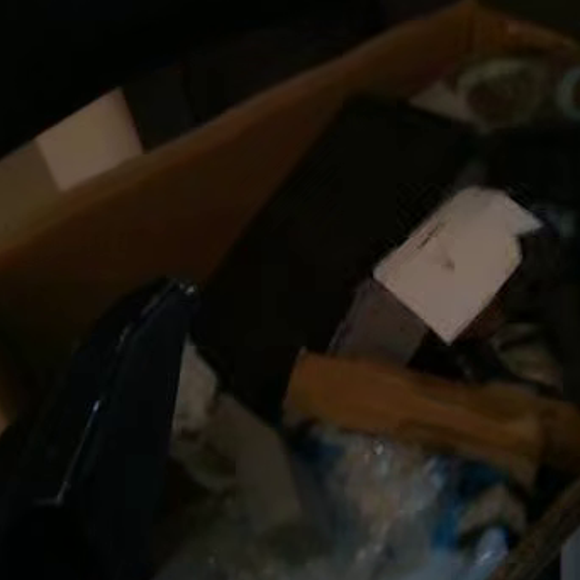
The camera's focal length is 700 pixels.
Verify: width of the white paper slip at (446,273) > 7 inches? No
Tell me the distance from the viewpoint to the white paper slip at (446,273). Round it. It's roughly 0.35 meters from the lens.
